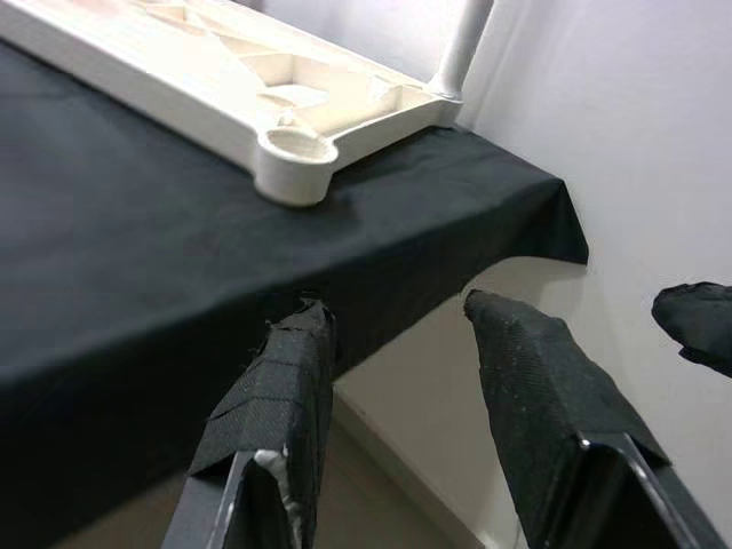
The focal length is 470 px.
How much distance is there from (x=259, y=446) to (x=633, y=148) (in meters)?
0.55

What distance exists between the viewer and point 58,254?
19.9 cm

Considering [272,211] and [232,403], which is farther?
[272,211]

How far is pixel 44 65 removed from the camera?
1.097 ft

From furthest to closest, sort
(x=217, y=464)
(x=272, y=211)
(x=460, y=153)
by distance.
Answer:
(x=460, y=153)
(x=272, y=211)
(x=217, y=464)

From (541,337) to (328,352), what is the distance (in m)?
0.04

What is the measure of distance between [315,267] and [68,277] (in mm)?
116

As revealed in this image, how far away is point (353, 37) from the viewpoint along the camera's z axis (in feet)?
2.23

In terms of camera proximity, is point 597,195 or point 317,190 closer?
point 317,190

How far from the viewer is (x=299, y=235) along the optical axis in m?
0.27

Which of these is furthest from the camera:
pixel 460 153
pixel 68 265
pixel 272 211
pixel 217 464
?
pixel 460 153

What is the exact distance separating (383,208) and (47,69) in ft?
0.86

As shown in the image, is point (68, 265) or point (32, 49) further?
point (32, 49)

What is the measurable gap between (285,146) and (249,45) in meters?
0.27

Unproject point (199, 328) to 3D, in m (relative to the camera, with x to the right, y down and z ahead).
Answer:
(-0.078, 0.025, 0.213)

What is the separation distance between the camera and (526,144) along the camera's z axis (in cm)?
56.6

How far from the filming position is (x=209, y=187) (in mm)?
276

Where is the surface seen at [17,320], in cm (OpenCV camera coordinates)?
(-12.8, 1.7, 16.7)

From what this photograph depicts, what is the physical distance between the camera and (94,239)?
8.38 inches

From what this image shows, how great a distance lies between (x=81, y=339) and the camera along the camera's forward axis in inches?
6.80

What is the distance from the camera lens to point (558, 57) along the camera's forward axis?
516 mm

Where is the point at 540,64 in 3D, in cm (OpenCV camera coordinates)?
(19.8, -24.1, 53.1)

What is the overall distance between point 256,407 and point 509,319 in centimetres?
4.7
